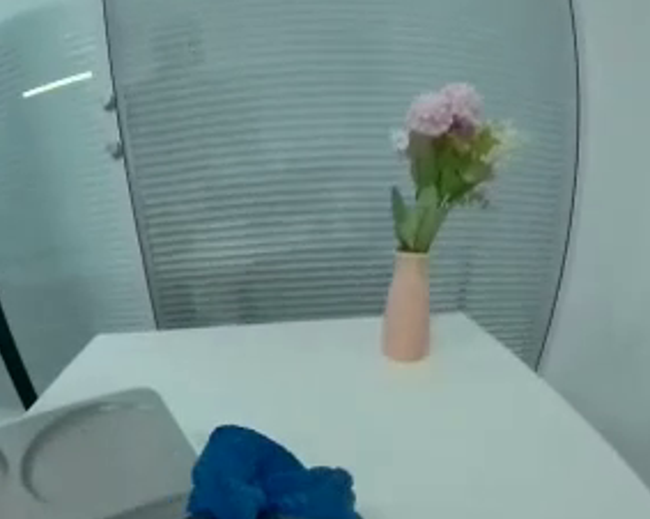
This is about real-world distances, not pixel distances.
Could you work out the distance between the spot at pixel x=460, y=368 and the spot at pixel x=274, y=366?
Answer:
~218 millimeters
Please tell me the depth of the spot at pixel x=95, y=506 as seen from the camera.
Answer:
The camera is 108 millimeters from the spot at pixel x=95, y=506.
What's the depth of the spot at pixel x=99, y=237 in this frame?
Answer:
713 millimeters, roughly.
